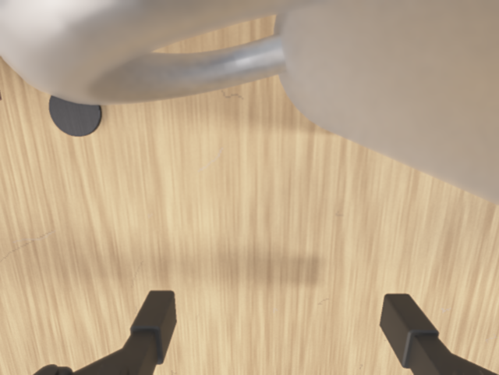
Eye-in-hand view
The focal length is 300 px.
**What translation, sideways and vertical only, points the jaws at the surface at (132, 232) in centimeters? Answer in a sentence.**
In the plane perpendicular to the gripper's axis, the tool must move to align with the surface at (132, 232) by 5.9cm to the left and 1.7cm up.

**How much space is there between your fingertips and the surface at (464, 219) in centimeters? Answer in a sentence.**
Right now, the surface at (464, 219) is 8.3cm from the gripper tips.

**fingertips—the mug distance in centimeters? Answer in a sentence.**
The mug sits 9.2cm from the gripper's fingertips.

